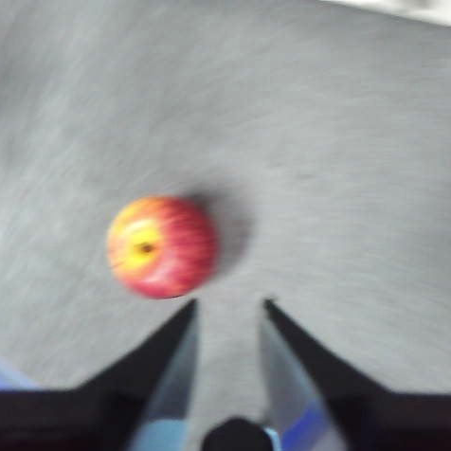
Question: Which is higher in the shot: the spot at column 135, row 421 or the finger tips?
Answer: the finger tips

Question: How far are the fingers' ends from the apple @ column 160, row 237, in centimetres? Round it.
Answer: 16 centimetres

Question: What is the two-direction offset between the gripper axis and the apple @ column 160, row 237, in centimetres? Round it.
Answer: left: 5 centimetres, down: 4 centimetres

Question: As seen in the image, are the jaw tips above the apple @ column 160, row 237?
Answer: no

